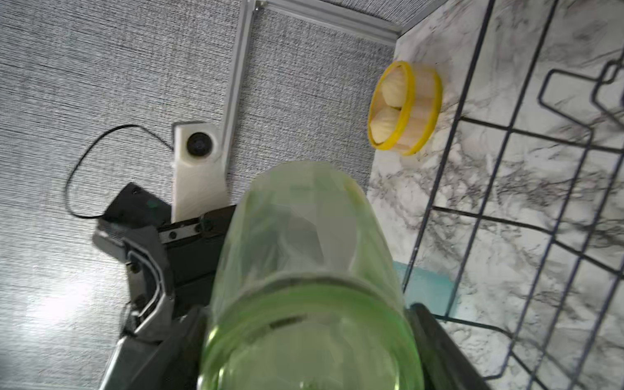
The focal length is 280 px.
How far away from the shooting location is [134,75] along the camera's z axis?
2.120 ft

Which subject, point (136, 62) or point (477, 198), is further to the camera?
point (136, 62)

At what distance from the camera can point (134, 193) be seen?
276 mm

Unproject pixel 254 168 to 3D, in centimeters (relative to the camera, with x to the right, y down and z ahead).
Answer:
(-15.6, -6.9, 74.1)

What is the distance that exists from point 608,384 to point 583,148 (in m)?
0.18

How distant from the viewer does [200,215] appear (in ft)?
0.80

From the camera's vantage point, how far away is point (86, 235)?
69.3 centimetres

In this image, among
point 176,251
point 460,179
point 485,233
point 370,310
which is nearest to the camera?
point 370,310

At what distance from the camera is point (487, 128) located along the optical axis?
14.48 inches

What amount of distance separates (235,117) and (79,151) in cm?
38.1

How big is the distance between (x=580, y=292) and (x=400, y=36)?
64.4cm

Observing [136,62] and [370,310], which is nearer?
[370,310]

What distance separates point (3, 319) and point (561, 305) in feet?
3.56

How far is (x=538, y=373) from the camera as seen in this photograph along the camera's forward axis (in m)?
0.28

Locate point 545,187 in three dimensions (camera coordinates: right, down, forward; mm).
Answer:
(236, -9, 288)

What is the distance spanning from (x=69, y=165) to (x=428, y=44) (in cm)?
86.1

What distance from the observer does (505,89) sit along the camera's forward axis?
0.35m

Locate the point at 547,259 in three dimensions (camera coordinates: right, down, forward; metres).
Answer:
(0.226, 0.056, 0.281)

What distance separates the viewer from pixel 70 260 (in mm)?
696

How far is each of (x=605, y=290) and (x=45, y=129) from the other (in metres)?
0.98

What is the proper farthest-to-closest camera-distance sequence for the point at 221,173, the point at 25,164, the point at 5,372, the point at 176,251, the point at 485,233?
the point at 5,372 > the point at 25,164 > the point at 485,233 > the point at 221,173 > the point at 176,251

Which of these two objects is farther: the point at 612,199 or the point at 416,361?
the point at 612,199

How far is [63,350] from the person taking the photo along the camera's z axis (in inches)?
28.76
